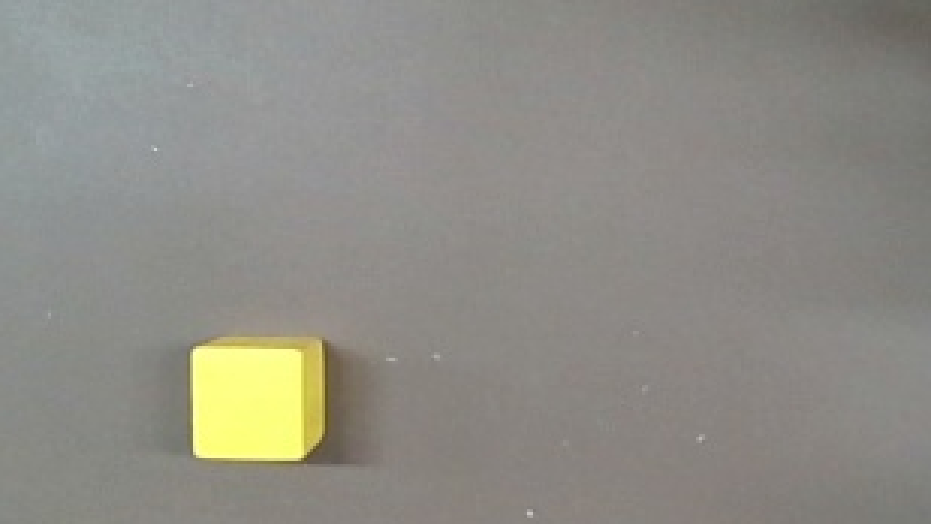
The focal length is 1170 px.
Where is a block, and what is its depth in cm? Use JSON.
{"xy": [254, 386], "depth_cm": 51.0}
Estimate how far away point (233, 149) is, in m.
0.551
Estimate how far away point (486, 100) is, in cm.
54.4
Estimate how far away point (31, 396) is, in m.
0.565
